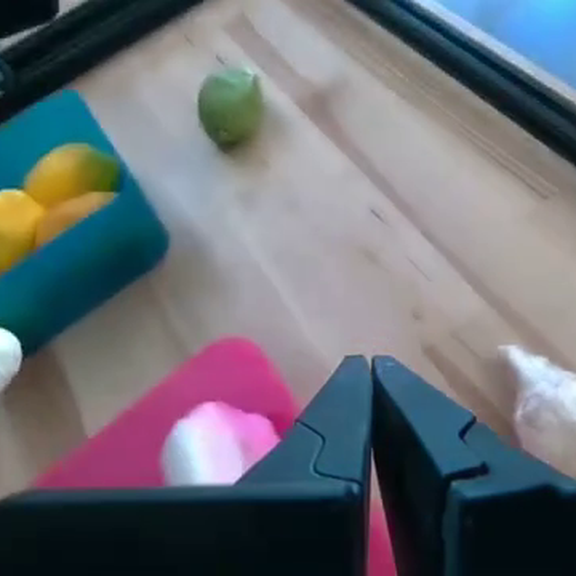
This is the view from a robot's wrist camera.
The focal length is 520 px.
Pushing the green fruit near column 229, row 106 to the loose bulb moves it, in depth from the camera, closer
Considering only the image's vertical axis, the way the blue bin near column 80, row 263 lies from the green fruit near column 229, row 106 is down.
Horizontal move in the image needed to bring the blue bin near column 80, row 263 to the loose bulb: right.
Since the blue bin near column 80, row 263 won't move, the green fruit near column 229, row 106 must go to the left in the image to meet it.
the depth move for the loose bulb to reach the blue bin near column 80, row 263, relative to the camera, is farther
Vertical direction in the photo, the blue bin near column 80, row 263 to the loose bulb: down.
